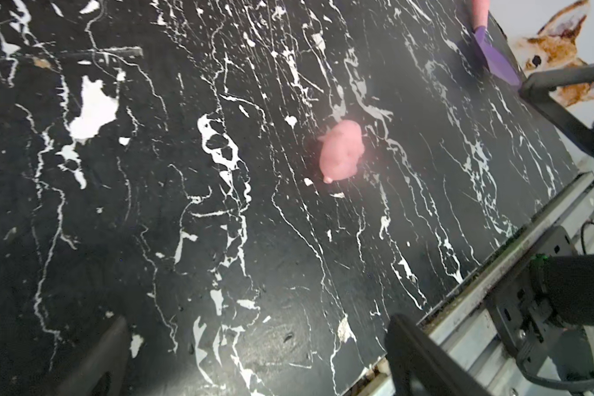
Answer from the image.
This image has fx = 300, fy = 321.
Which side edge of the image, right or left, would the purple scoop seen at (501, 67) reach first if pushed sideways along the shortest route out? right
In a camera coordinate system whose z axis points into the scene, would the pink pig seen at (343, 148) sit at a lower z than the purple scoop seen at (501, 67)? yes
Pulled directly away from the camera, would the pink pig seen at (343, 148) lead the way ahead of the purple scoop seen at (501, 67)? no
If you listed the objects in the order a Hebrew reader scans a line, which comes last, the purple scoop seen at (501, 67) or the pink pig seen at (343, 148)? the pink pig
